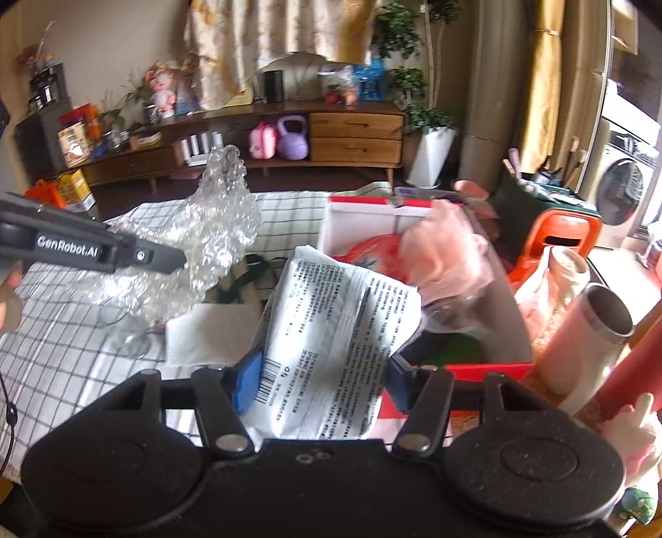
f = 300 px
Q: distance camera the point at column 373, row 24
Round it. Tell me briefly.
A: The point at column 373, row 24 has a depth from the camera of 4 feet.
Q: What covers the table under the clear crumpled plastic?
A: A white cloth with a dark grid pattern
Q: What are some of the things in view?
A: Printed packet, clear plastic wrap, red box, kettlebells, plants, washing machine
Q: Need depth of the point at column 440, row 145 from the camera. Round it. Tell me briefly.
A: The z-distance from the camera to the point at column 440, row 145 is 5 feet.
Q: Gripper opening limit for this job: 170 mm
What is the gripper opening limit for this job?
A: 170 mm
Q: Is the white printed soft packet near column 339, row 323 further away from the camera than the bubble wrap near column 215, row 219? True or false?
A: false
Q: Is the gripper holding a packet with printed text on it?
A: Yes, it is.
